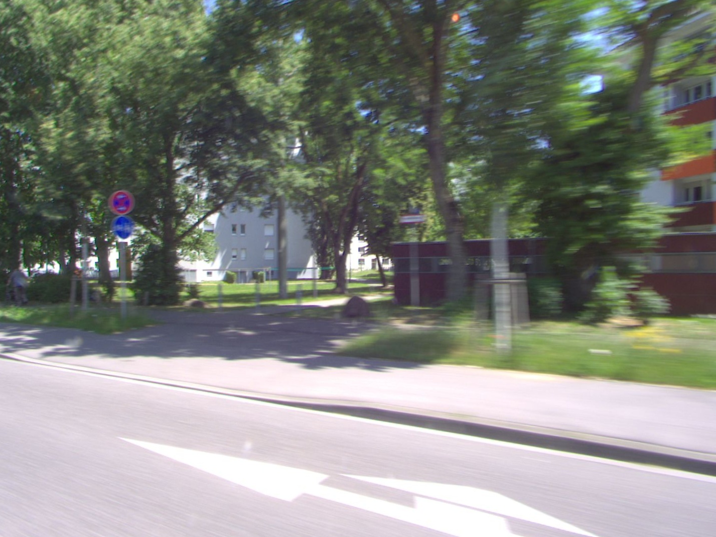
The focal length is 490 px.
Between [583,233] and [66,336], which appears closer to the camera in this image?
[66,336]

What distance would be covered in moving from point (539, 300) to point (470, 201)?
11331mm

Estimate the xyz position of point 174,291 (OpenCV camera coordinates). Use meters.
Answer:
(-7.30, 0.88, 19.06)

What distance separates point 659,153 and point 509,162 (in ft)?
22.2

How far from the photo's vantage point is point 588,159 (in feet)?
38.9

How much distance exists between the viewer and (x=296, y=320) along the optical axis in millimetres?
13284

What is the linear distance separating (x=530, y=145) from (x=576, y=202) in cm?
597

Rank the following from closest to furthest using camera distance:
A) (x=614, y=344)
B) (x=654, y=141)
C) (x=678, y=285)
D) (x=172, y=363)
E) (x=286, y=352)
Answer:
(x=614, y=344), (x=172, y=363), (x=286, y=352), (x=654, y=141), (x=678, y=285)

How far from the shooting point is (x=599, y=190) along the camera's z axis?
37.6ft

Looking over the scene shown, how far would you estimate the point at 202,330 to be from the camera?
11522mm

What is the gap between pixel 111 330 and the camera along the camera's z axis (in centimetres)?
1163

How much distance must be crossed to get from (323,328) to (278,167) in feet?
42.6

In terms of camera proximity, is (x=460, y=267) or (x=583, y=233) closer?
(x=583, y=233)

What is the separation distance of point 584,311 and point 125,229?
11.8m

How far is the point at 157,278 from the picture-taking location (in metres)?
18.9

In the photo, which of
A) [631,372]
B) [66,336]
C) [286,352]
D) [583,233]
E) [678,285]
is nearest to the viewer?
[631,372]

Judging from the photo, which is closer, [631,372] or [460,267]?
[631,372]

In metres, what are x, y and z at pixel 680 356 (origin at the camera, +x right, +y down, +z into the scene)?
(4.09, 1.08, 6.62)

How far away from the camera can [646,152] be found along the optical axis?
482 inches

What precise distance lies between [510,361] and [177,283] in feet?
51.7

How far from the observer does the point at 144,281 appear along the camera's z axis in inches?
730

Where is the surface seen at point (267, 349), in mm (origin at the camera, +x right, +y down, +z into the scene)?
(-1702, 1451, 9104)

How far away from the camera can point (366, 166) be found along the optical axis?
82.9ft
